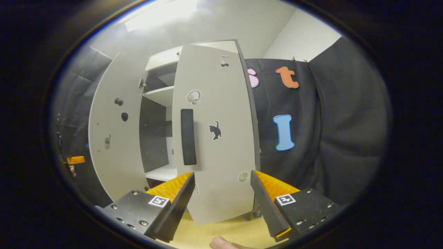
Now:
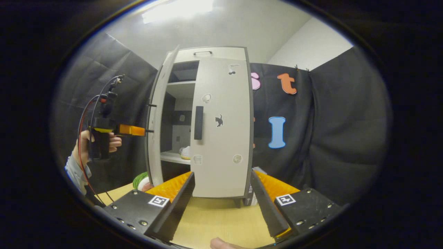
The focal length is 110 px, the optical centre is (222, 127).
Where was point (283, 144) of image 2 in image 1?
[291, 144]
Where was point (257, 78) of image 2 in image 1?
[254, 74]
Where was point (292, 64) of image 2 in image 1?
[289, 56]
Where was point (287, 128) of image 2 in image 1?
[294, 127]
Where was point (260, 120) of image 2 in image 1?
[264, 121]
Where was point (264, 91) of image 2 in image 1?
[264, 88]
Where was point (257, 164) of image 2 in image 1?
[266, 169]
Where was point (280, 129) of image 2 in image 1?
[286, 128]
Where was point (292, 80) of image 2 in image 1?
[292, 73]
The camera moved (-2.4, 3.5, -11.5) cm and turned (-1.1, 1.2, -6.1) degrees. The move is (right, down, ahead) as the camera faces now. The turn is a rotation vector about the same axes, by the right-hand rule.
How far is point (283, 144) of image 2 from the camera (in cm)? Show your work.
Match in image 1: (291, 144)
Lens distortion: too large to triangulate
Depth by eye ≈ 92.5 cm
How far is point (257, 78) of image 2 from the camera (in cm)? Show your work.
Match in image 1: (254, 74)
Lens distortion: too large to triangulate
Depth by eye ≈ 98.1 cm
